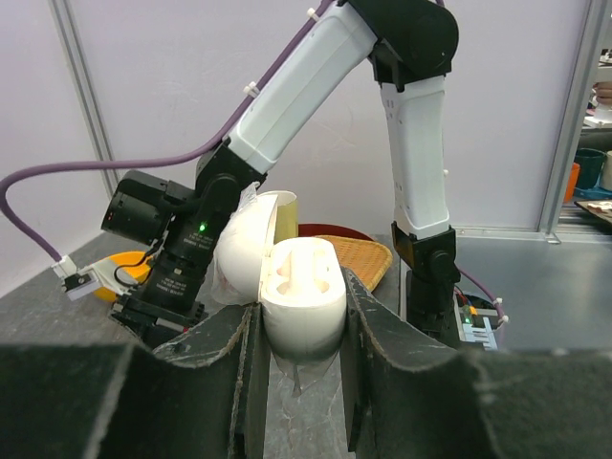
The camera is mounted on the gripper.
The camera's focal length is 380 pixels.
<question>Quick one: point 110,213 nearer the lens than point 207,44? (yes/no)</question>
<answer>Yes</answer>
<question>distance point 429,204 and point 110,213
No need to be exact.</question>
<answer>14in</answer>
<question>Tell me if point 561,95 is beyond 19in from the camera. (yes/no)</question>
<answer>Yes</answer>
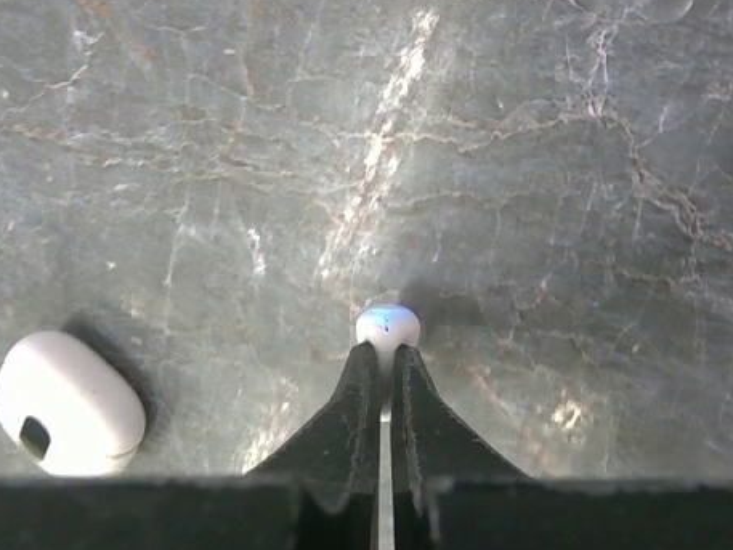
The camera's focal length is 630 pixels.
<question>Quick one: point 372,435 nearer the lens than point 640,270? (yes/no)</question>
<answer>Yes</answer>
<question>distance point 372,435 and point 640,270
No need to be exact.</question>
<answer>3in</answer>
<question>Tell me if point 709,210 is beyond 4in from the camera. (yes/no)</question>
<answer>Yes</answer>
